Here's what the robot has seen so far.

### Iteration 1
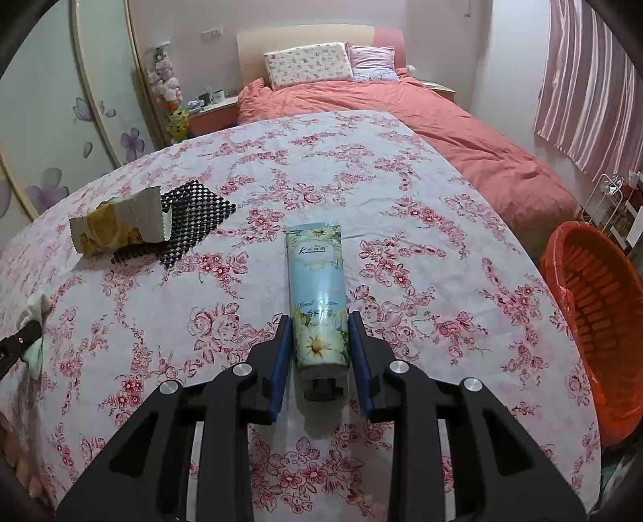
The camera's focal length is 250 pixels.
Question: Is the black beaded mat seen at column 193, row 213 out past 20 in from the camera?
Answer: No

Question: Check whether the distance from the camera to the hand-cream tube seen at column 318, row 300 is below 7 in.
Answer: Yes

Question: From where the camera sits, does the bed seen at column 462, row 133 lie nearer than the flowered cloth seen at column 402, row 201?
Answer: No

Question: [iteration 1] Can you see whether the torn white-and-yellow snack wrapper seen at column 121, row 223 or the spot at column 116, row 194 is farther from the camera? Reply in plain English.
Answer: Of the torn white-and-yellow snack wrapper seen at column 121, row 223 and the spot at column 116, row 194, the one farther from the camera is the spot at column 116, row 194.


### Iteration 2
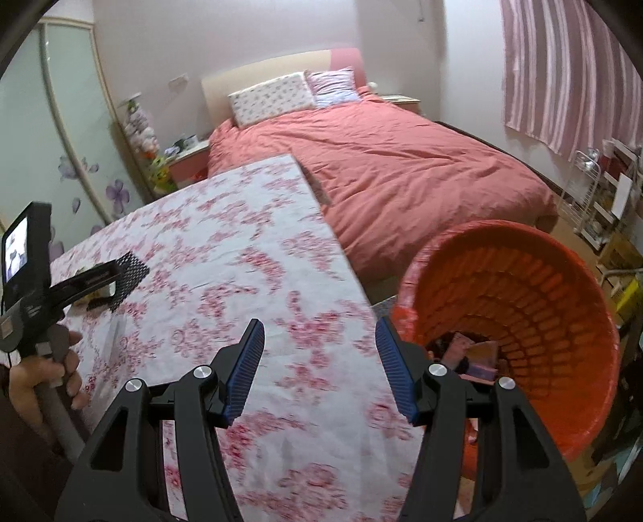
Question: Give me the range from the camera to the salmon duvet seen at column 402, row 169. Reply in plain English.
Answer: Looking through the camera, the salmon duvet seen at column 402, row 169 is about 34.0 in away.

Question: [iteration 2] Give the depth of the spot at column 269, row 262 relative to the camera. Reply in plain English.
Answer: Looking through the camera, the spot at column 269, row 262 is about 9.4 in away.


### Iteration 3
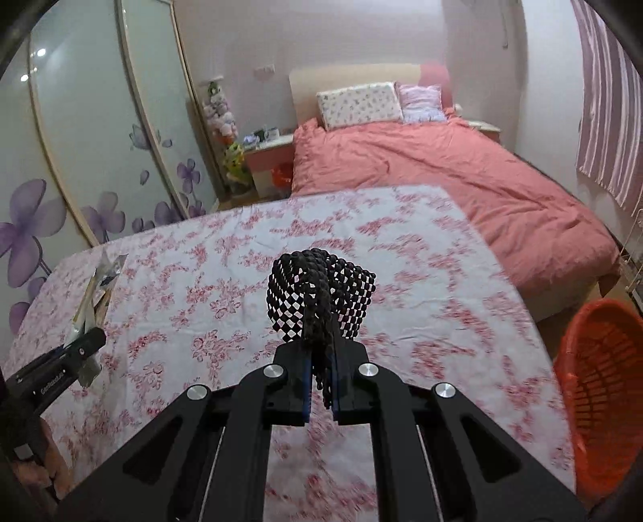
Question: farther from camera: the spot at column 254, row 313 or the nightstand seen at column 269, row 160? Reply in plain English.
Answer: Seen from the camera, of the spot at column 254, row 313 and the nightstand seen at column 269, row 160 the further one is the nightstand seen at column 269, row 160.

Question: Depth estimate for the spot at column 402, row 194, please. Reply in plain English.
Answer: The camera is separated from the spot at column 402, row 194 by 15.5 in.

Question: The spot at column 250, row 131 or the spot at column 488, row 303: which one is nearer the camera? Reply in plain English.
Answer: For the spot at column 250, row 131 versus the spot at column 488, row 303, closer to the camera is the spot at column 488, row 303.

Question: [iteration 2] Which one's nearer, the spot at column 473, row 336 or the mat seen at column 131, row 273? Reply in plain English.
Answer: In the depth comparison of the spot at column 473, row 336 and the mat seen at column 131, row 273, the closer one is the mat seen at column 131, row 273.

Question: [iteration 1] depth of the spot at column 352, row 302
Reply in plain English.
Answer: Judging by eye, the spot at column 352, row 302 is 5.4 in from the camera.

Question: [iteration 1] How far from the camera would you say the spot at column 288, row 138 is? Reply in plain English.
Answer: The estimated depth of the spot at column 288, row 138 from the camera is 11.1 in.

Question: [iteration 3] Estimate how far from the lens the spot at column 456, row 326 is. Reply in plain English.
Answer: The camera depth at the spot at column 456, row 326 is 8.0 in.

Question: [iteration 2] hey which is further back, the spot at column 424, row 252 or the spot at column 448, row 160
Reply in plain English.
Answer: Looking at the spot at column 424, row 252 and the spot at column 448, row 160, the one further back is the spot at column 448, row 160.

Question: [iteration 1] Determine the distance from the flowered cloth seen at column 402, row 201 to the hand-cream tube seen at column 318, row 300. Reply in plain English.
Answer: distance from the flowered cloth seen at column 402, row 201 to the hand-cream tube seen at column 318, row 300 is roughly 4.8 in

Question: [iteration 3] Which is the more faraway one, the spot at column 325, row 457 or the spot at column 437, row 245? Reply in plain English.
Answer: Measured from the camera, the farther of the spot at column 325, row 457 and the spot at column 437, row 245 is the spot at column 437, row 245.

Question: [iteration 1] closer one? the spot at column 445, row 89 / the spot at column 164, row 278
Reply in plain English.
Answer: Comparing the spot at column 445, row 89 with the spot at column 164, row 278, the nearer to the camera is the spot at column 164, row 278.

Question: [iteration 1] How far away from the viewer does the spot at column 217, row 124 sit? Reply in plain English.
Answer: The picture puts the spot at column 217, row 124 at a depth of 63.6 in.

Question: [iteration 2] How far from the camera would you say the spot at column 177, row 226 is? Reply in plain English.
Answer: The spot at column 177, row 226 has a depth from the camera of 12.6 in.

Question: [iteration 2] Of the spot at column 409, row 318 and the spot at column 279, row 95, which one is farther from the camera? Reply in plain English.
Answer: For the spot at column 279, row 95 versus the spot at column 409, row 318, the deeper object is the spot at column 279, row 95.

